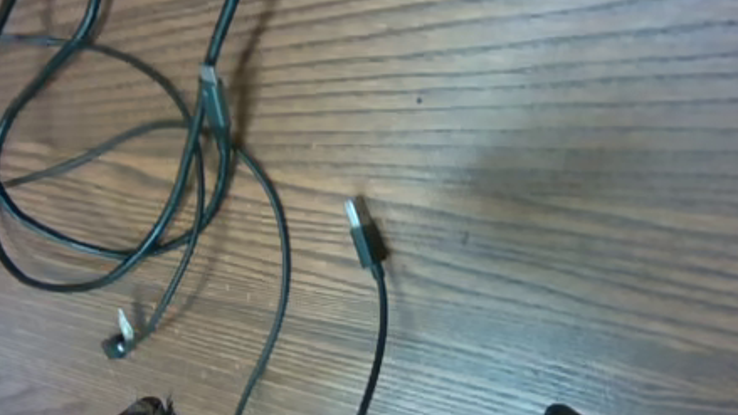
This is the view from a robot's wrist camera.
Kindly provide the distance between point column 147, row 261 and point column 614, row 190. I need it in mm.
238
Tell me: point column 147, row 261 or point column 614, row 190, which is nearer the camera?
point column 614, row 190
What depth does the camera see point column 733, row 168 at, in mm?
196
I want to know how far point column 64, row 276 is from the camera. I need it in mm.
325
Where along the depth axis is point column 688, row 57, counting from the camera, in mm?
194
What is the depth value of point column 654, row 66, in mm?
198
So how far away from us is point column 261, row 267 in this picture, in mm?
275
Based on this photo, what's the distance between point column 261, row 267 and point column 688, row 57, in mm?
203
